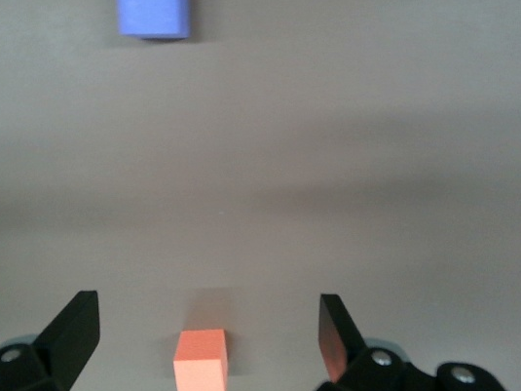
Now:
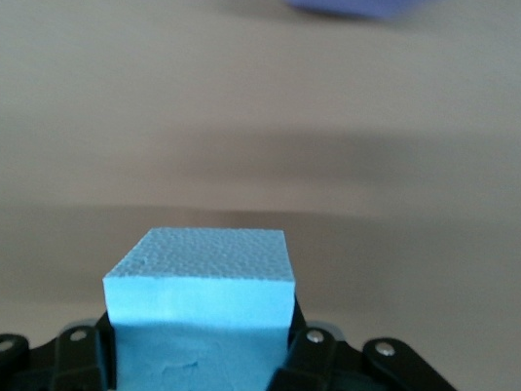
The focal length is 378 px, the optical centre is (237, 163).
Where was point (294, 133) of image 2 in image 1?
[160, 103]
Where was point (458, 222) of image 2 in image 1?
[254, 139]
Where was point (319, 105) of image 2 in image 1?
[169, 88]
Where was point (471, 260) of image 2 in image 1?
[266, 159]
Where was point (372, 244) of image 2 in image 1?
[211, 155]
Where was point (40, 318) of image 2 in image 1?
[55, 212]
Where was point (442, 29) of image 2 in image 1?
[222, 43]
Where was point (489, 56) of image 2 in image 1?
[249, 52]
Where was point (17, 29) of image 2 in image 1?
[23, 71]
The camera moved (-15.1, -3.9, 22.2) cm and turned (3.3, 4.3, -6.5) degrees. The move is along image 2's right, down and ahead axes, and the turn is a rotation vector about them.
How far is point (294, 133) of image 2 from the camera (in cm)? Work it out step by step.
Match in image 1: (160, 103)
Lens distortion: small
Corrected for the turn = (160, 103) rotated by (-3.3, -4.3, 6.5) degrees = (137, 114)
Shift in x = 137 - 294 = -157 px
Pixels from centre = 137 - 237 = -100 px
Depth = (focal length · move right - pixels from centre · move ahead) / shift = (378 · (-15.1) - (-100) · 22.2) / (-157) = (-5707.8 - (-2220)) / (-157) = -3487.8 / (-157) = 22.2 cm
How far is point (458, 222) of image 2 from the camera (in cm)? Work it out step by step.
Match in image 1: (254, 139)
Lens distortion: small
Corrected for the turn = (254, 139) rotated by (-3.3, -4.3, 6.5) degrees = (227, 161)
Shift in x = 227 - 458 = -231 px
Pixels from centre = 227 - 237 = -10 px
Depth = (focal length · move right - pixels from centre · move ahead) / shift = (378 · (-15.1) - (-10) · 22.2) / (-231) = (-5707.8 - (-222)) / (-231) = -5485.8 / (-231) = 23.7 cm
